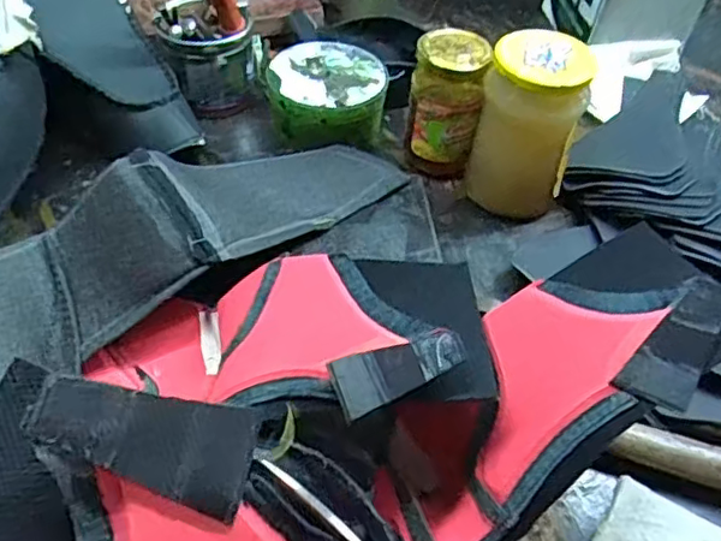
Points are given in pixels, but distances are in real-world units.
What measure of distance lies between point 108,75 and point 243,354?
0.307 meters

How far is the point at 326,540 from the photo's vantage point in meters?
0.222

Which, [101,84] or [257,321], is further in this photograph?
[101,84]

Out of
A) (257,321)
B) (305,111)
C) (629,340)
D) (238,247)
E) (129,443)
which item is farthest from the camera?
(305,111)

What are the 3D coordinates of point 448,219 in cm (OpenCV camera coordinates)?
(7.3, -4.2, 57.2)

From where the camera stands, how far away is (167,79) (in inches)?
22.95

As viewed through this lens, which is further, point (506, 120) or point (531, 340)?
point (506, 120)

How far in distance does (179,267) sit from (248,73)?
0.901 feet

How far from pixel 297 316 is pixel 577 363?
14.6 centimetres

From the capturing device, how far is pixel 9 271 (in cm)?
42.8

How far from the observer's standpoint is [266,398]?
1.177 feet

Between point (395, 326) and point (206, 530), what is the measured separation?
166mm

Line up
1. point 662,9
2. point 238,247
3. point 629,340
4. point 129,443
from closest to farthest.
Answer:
point 129,443 < point 629,340 < point 238,247 < point 662,9

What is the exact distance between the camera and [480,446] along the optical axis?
37.0 centimetres

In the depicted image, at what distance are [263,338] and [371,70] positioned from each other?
31.8cm

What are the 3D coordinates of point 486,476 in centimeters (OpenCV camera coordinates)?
(6.6, 10.8, 36.3)

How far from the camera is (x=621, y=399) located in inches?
13.11

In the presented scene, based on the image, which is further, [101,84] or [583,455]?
[101,84]

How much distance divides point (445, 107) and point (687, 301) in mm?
272

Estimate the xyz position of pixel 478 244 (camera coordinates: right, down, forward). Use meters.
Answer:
(0.094, -0.021, 0.554)

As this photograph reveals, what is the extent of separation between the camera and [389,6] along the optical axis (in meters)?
0.807

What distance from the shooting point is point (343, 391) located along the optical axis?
13.61 inches

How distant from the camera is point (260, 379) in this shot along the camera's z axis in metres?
0.366
